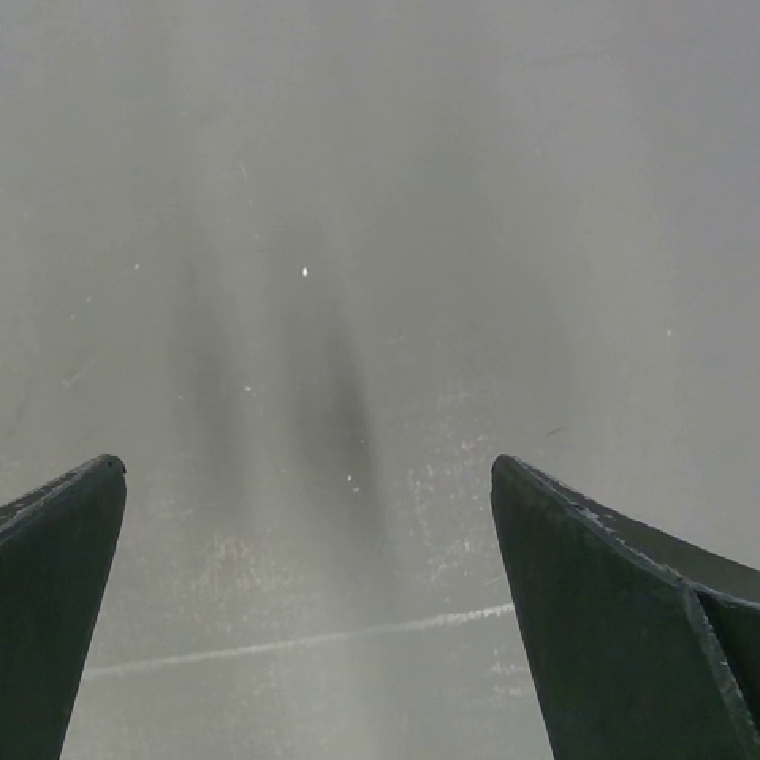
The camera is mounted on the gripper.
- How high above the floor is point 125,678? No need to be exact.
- 0 cm
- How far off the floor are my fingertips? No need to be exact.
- 10 cm
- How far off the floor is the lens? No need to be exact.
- 25 cm
